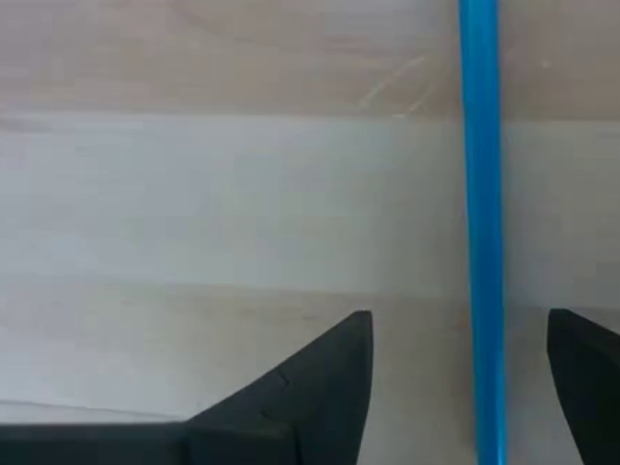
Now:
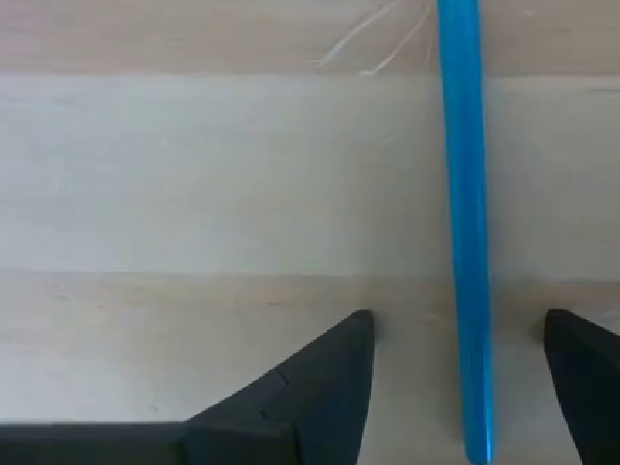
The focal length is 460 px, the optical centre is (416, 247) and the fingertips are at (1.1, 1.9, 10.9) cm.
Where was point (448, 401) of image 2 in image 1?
[463, 416]
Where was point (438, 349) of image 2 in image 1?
[455, 365]
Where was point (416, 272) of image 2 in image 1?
[437, 293]
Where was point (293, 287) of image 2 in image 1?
[326, 302]
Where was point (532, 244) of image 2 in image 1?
[546, 272]
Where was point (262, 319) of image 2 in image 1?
[295, 330]
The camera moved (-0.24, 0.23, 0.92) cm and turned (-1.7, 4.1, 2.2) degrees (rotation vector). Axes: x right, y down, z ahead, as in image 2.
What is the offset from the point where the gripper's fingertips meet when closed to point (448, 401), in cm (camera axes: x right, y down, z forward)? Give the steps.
Same point in image 1: (463, 416)
Lens distortion: small
Corrected for the turn = (463, 416) rotated by (1.7, -4.1, -2.2) degrees = (436, 399)
Shift in x = 436 - 448 = -12 px
Pixels from centre = 436 - 416 = 20 px
Depth = (focal length · move right - pixels from centre · move ahead) / shift = (460 · (-0.24) - 20 · 0.92) / (-12) = (-110.4 - 18.4) / (-12) = -128.8 / (-12) = 10.7 cm
Right of the camera = (x - centre x) · depth / focal length = (448 - 416) · 10.7 / 460 = 0.7 cm
Down from the camera = (y - centre y) · depth / focal length = (401 - 247) · 10.7 / 460 = 3.6 cm
Offset = (right, down, depth) - fingertips = (0.7, 3.6, 10.7) - (1.1, 1.9, 10.9) = (-0.4, 1.7, -0.2) cm
Between the fingers? maybe
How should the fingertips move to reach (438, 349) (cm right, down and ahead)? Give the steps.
Same point in image 1: (455, 365)
Lens distortion: small
Corrected for the turn = (455, 365) rotated by (1.7, -4.1, -2.2) degrees = (426, 349)
Shift in x = 426 - 438 = -12 px
Pixels from centre = 426 - 416 = 10 px
Depth = (focal length · move right - pixels from centre · move ahead) / shift = (460 · (-0.24) - 10 · 0.92) / (-12) = (-110.4 - 9.2) / (-12) = -119.6 / (-12) = 10.0 cm
Right of the camera = (x - centre x) · depth / focal length = (438 - 416) · 10.0 / 460 = 0.5 cm
Down from the camera = (y - centre y) · depth / focal length = (349 - 247) · 10.0 / 460 = 2.2 cm
Offset = (right, down, depth) - fingertips = (0.5, 2.2, 10.0) - (1.1, 1.9, 10.9) = (-0.6, 0.3, -0.9) cm
Between the fingers? yes
